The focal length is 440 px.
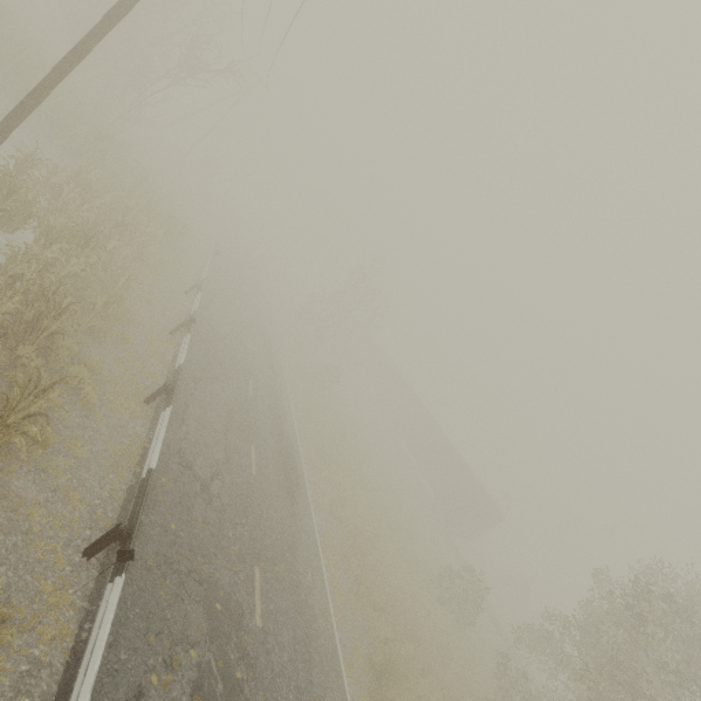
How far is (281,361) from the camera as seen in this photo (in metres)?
28.0

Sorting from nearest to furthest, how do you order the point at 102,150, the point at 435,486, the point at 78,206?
the point at 78,206, the point at 102,150, the point at 435,486

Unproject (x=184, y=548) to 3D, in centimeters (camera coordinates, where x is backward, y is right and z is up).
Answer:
(-886, -351, -416)

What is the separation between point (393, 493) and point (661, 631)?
66.5 feet

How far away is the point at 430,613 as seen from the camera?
69.1 feet

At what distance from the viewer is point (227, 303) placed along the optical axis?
81.8 ft

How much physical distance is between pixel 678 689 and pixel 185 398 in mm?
16615

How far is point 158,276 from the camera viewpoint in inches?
713

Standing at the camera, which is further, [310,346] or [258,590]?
[310,346]

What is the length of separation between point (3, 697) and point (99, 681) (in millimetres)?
1214

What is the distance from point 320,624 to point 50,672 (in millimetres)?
7702

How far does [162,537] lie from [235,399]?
8.23m

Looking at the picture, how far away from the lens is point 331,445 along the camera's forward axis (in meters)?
25.4

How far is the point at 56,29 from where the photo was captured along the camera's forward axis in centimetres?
3355

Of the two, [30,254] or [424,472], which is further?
[424,472]

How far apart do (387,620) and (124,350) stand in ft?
44.4

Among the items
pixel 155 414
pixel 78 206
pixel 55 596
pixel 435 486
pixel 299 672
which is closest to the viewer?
pixel 55 596

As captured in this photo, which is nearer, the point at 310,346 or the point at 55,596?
the point at 55,596

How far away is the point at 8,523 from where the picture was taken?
20.3 ft

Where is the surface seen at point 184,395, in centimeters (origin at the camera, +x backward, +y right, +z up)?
(-1331, -523, -143)

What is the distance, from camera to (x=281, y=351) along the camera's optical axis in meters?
30.1

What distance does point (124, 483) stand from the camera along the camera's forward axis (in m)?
8.78
